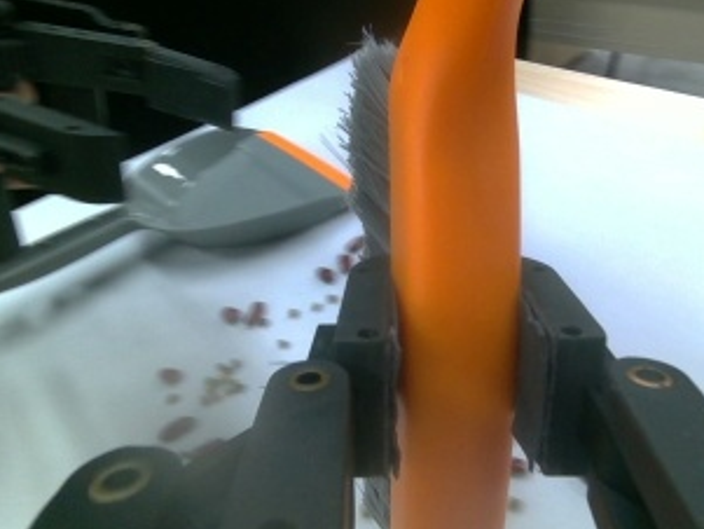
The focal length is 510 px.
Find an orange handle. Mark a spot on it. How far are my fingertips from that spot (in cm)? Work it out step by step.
Where the fingertips would meet: at (441, 295), depth ≈ 11.2 cm
Orange handle: at (452, 97), depth ≈ 7.8 cm
Ahead = object depth − fingertip depth = 7.8 − 11.2 = -3.4 cm
Right of the fingertips ≈ -0.1 cm
Down from the fingertips ≈ -3.2 cm
Distance = √(ahead² + right² + down²) = √((-3.4)² + (-0.1)² + (-3.2)²) = 4.7 cm
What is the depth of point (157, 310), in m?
0.32
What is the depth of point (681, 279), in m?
0.26
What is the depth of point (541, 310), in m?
0.08
